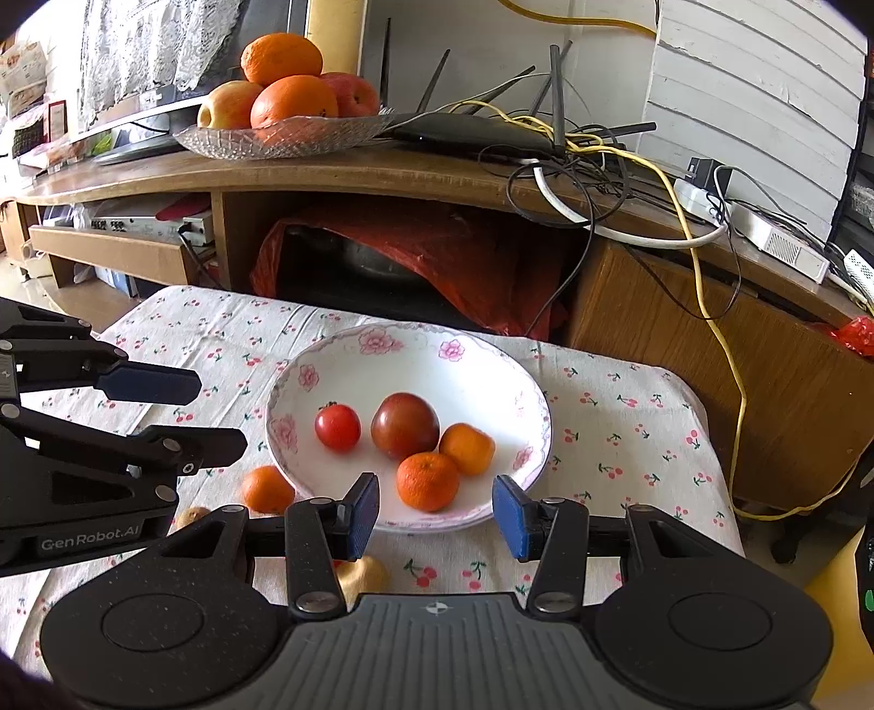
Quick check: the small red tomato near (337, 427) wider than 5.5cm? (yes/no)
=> No
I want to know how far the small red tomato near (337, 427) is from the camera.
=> Roughly 23.7cm
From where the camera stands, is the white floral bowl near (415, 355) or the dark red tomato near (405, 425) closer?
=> The dark red tomato
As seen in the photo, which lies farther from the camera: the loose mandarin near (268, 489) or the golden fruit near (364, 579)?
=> The loose mandarin
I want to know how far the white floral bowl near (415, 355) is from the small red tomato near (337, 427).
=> Roughly 10.1cm
